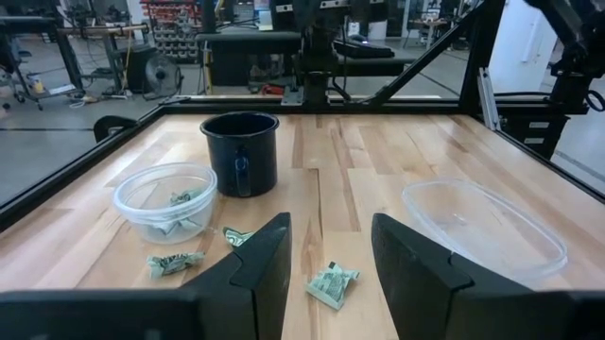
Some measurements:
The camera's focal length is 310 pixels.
need width of the black mug
=> about 86 mm
